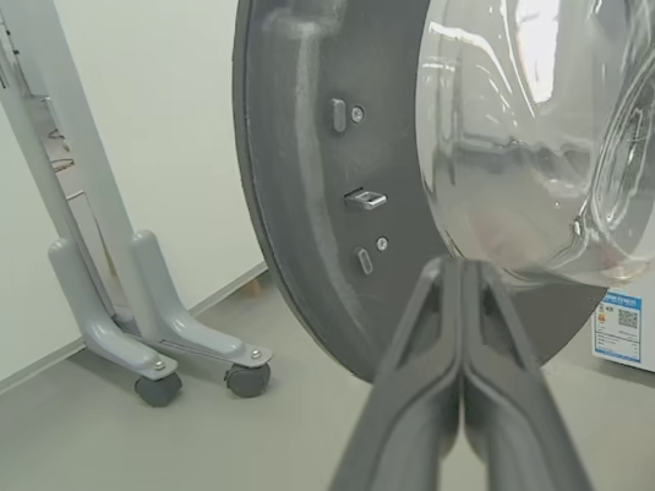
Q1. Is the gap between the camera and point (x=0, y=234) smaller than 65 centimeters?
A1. nope

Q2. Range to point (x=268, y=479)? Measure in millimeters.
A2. That's 651 millimeters.

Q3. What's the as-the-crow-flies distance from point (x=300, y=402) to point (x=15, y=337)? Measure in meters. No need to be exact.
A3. I'd say 0.47 meters.

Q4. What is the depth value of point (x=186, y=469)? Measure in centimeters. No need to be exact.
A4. I'd say 68 centimeters.

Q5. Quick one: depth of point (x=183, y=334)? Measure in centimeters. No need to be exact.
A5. Depth: 89 centimeters.

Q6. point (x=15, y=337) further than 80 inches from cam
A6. nope

